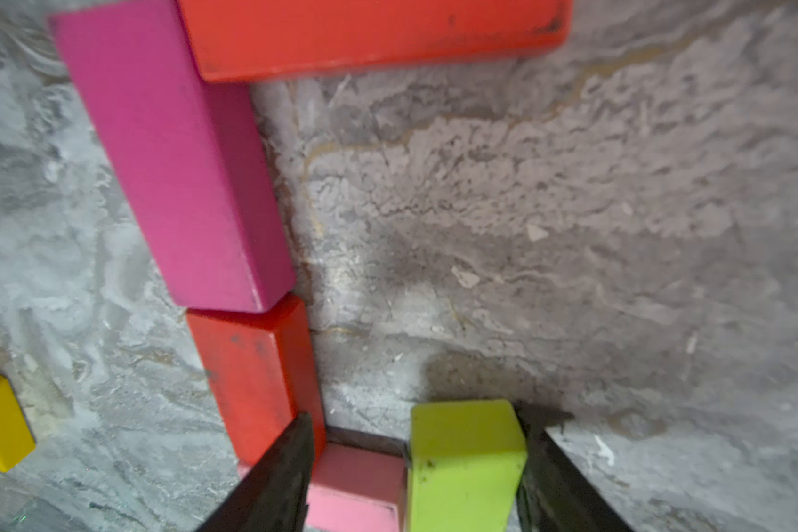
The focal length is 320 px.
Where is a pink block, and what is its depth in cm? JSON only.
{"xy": [177, 130], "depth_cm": 6.0}
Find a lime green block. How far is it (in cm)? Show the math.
Position in the image: (469, 449)
Endpoints: (411, 468), (522, 468)
Size in the image = 522 − 411 = 111 px
True size ≈ 2.9 cm
Distance from the camera = focal length × true size ÷ size in the image = 320 × 2.9 ÷ 111 = 8.4 cm
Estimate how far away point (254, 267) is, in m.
0.073
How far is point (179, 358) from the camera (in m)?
0.116
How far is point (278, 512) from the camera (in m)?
0.073
